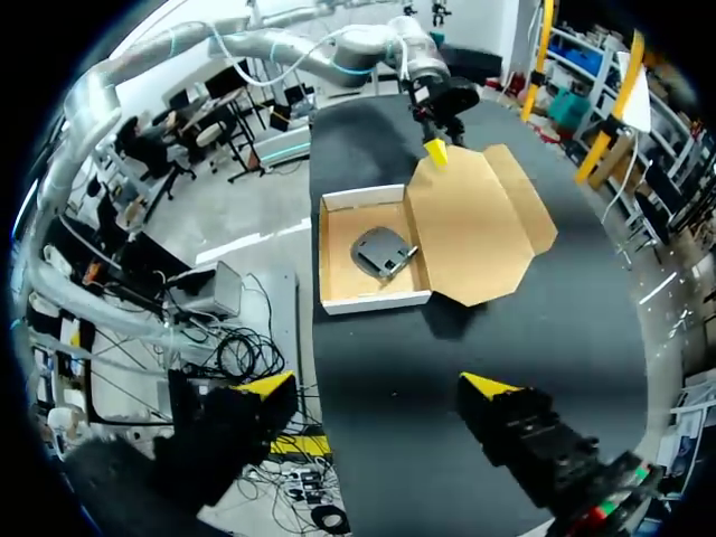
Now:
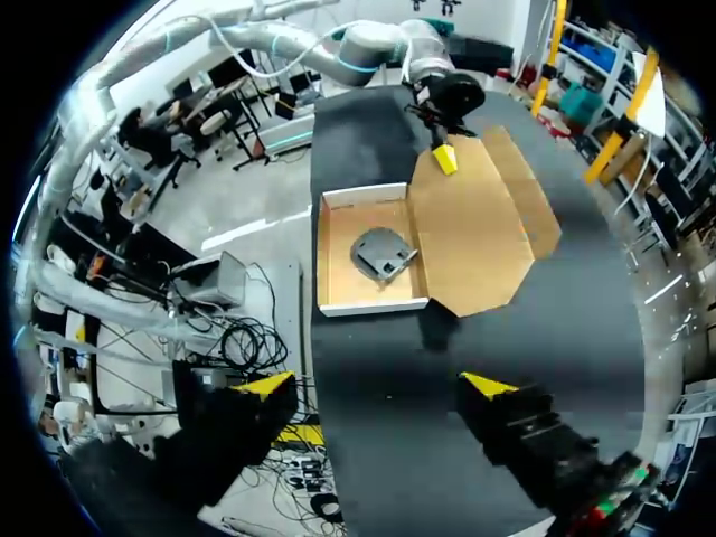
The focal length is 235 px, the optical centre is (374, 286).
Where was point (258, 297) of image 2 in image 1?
[255, 307]
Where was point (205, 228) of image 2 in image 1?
[199, 241]
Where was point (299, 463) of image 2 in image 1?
[298, 475]
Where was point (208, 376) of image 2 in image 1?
[204, 386]
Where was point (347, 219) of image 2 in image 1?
[346, 220]
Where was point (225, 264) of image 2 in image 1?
[221, 274]
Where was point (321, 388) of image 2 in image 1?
[323, 388]
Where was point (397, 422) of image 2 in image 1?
[403, 420]
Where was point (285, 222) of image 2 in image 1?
[280, 235]
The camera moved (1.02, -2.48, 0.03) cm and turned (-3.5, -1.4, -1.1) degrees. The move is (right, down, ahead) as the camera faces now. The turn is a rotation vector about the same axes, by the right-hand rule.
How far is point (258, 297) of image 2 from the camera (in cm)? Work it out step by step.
In image 1: (255, 307)
Lens distortion: too large to triangulate
Depth by eye ≈ 108.5 cm
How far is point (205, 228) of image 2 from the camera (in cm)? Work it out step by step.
In image 1: (199, 241)
Lens distortion: too large to triangulate
Depth by eye ≈ 143.8 cm
